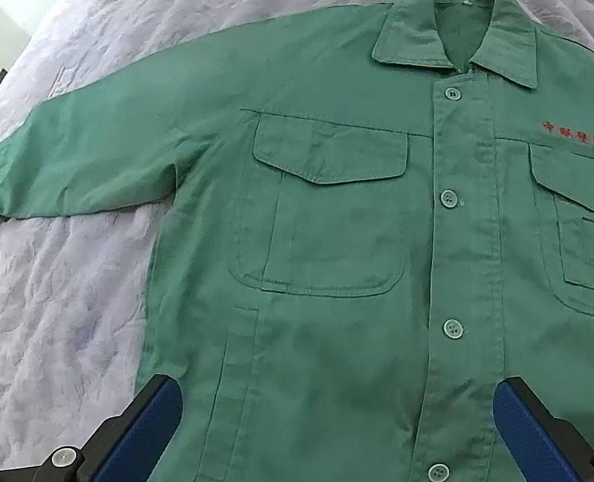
So how far away from us is the green jacket seen at (362, 341) in this picture?
A: 4.7 inches
B: 9.9 inches
Answer:
B: 9.9 inches
Do you think pixel (113, 49) or the lavender bedspread seen at (48, 317) is closer to the camera?
A: the lavender bedspread seen at (48, 317)
B: pixel (113, 49)
Answer:
A: the lavender bedspread seen at (48, 317)
Is it the case that pixel (400, 472) lies farther from the camera than pixel (238, 253)?
A: Yes
B: No
Answer:
B: No
Compute the depth of pixel (46, 251) in camera coordinates.
A: 13.8 inches
B: 6.4 inches
Answer:
A: 13.8 inches
What's the distance from my viewpoint to pixel (391, 242)?
A: 25.4 inches
B: 10.9 inches
C: 38.9 inches
D: 16.6 inches
Answer:
B: 10.9 inches
